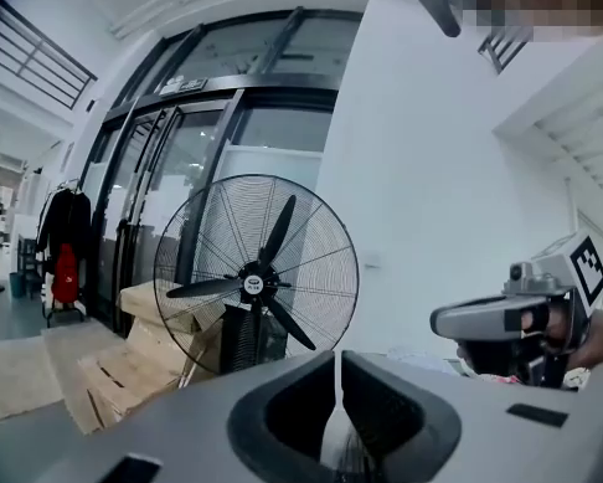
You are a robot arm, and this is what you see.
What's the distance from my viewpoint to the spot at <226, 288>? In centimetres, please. ~62.9 centimetres
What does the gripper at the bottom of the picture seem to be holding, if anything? Possibly a thin, shiny metallic object.
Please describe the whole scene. A large fan with three black blades stands in front of dark-framed glass doors, with cardboard boxes near it and dark and red clothes hanging on a rack to the left. On the right, a hand holds a grey and black device with a black-and-white square marker on it, in front of a plain white wall. The dark jaws of a gripper are at the bottom, over a grey surface.
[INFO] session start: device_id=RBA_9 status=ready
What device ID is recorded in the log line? The device ID in the log line is RBA_9.
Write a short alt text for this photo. A wide-angle view past a dark gripper shows a large black fan in front of tall glass doors in a white-walled room.
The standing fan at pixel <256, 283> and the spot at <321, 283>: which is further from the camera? the spot at <321, 283>
